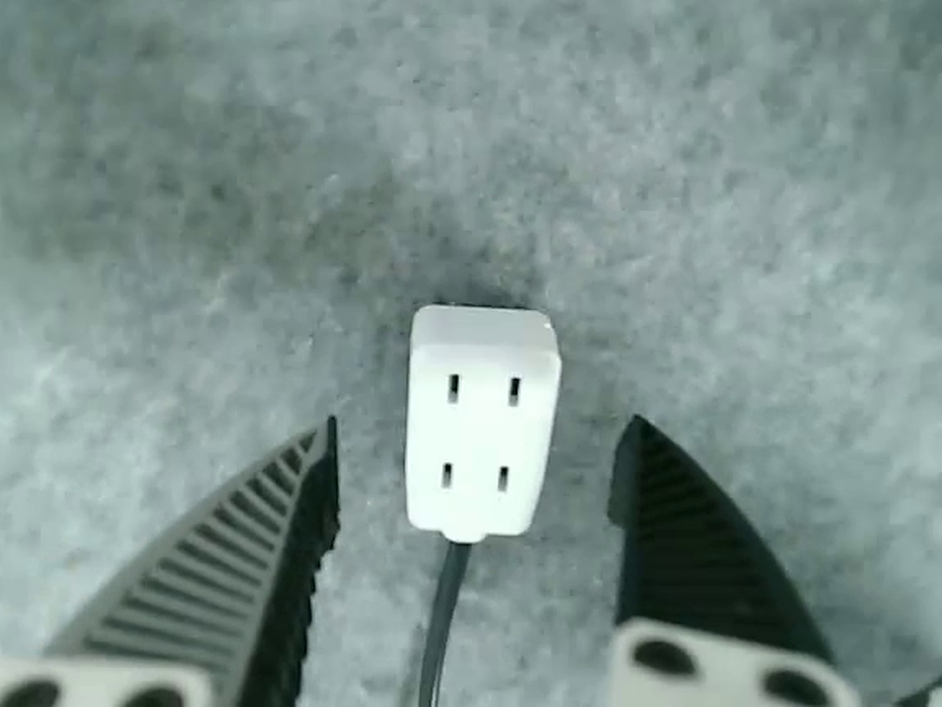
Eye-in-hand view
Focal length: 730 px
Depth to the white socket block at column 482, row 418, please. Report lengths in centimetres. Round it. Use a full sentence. The distance from the camera to the white socket block at column 482, row 418 is 15 centimetres.
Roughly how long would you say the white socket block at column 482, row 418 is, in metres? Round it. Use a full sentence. From one end to the other, the white socket block at column 482, row 418 is roughly 0.05 metres.
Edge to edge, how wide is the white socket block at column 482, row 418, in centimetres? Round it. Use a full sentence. The span of the white socket block at column 482, row 418 from edge to edge is 3 centimetres.
